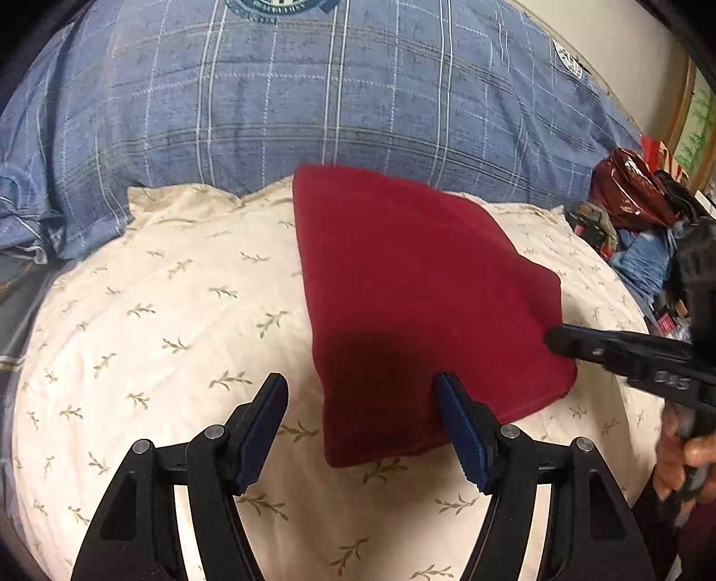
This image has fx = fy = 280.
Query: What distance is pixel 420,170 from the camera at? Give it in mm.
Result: Maybe 332 millimeters.
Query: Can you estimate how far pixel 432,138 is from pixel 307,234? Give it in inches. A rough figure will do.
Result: I get 9 inches.
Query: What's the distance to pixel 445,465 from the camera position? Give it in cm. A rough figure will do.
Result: About 14 centimeters.
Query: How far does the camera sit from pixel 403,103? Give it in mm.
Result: That's 278 millimeters.
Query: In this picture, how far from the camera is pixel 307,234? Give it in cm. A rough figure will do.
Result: 22 centimeters from the camera.
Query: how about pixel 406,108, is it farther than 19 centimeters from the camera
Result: Yes.
